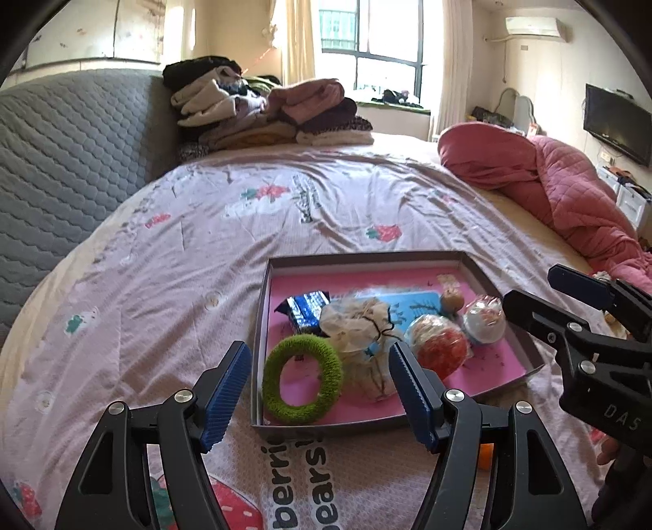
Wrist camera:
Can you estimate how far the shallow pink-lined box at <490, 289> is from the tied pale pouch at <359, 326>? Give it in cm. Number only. 21.9
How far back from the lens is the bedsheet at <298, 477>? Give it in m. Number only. 0.155
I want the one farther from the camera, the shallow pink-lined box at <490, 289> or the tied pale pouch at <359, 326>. shallow pink-lined box
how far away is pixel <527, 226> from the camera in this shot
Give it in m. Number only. 0.517
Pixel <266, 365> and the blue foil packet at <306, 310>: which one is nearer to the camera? pixel <266, 365>
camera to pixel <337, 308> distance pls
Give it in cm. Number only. 23.9
